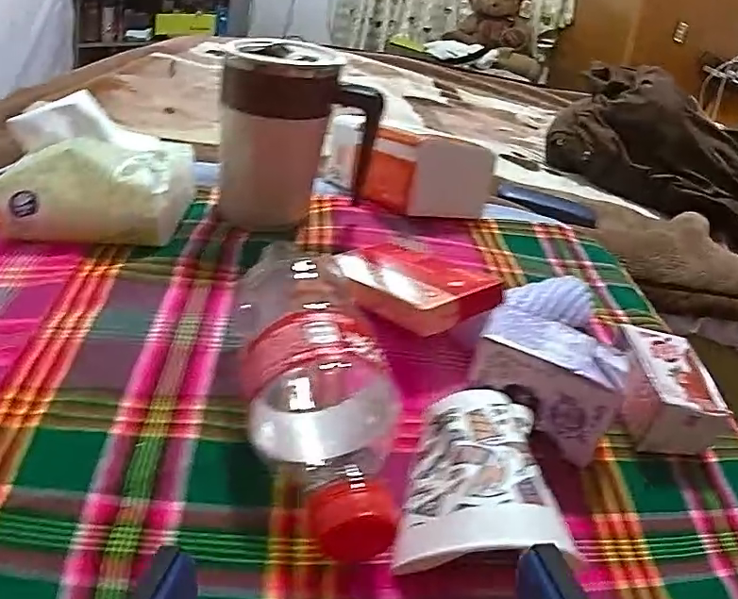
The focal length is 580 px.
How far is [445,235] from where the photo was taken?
46.6cm

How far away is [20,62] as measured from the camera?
5.562ft

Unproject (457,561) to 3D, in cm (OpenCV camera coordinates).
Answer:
(3.5, 9.9, 20.4)

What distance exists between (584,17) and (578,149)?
67.30 inches

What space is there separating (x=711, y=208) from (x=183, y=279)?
0.92 m

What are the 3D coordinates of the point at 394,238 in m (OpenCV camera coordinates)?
(0.019, -0.047, 0.440)

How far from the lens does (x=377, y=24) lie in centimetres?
246.6

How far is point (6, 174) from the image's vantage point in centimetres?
34.5

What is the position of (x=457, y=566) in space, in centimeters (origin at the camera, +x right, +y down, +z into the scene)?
(3.4, 10.0, 20.3)

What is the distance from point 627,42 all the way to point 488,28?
732 mm

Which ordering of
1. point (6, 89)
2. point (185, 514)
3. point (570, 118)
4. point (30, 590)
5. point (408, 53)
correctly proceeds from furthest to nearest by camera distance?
1. point (408, 53)
2. point (6, 89)
3. point (570, 118)
4. point (185, 514)
5. point (30, 590)

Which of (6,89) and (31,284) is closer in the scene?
(31,284)

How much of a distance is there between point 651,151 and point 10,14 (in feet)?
6.41

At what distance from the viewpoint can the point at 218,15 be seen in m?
2.14

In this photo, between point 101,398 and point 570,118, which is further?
point 570,118

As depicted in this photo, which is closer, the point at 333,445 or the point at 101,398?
the point at 333,445

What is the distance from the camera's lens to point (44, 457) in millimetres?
211

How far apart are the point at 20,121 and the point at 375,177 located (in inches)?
11.22

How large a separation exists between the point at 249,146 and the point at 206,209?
79mm

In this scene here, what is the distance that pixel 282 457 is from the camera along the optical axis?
19.9 cm

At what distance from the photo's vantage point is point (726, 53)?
181.3cm

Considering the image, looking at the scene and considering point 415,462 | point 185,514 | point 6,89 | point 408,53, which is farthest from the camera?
point 408,53

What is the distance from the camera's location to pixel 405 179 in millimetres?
455
